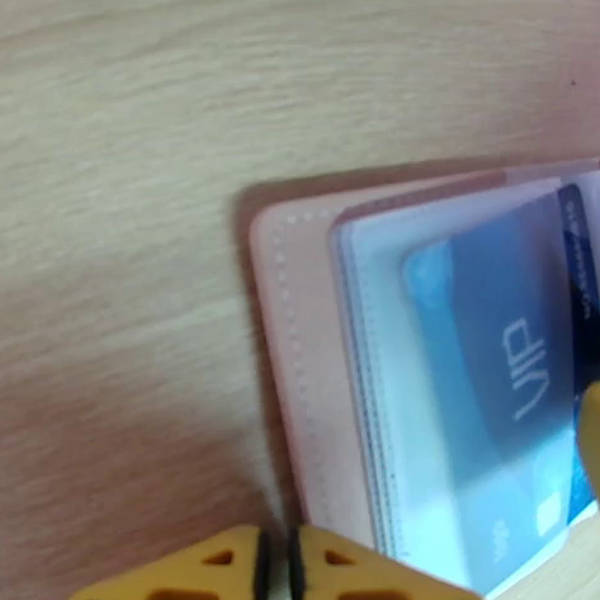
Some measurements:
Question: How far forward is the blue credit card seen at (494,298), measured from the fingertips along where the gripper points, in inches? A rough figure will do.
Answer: 1 inch

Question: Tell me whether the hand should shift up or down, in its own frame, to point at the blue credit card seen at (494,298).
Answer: Up

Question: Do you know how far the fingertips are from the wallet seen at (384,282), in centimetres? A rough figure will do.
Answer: 5 centimetres

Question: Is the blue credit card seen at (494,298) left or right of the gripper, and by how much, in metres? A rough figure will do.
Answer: Right by 0.04 metres

